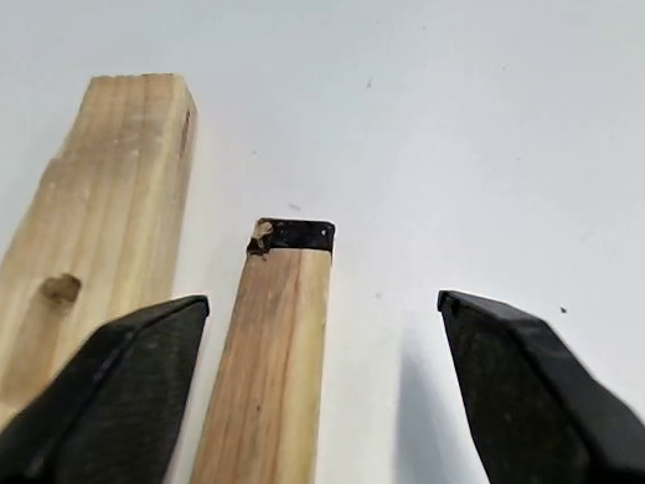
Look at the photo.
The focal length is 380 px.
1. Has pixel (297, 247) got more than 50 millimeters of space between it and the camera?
Yes
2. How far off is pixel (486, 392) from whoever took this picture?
73 millimeters
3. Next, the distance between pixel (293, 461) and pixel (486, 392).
45 millimeters
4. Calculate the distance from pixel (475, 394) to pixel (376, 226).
74 millimeters
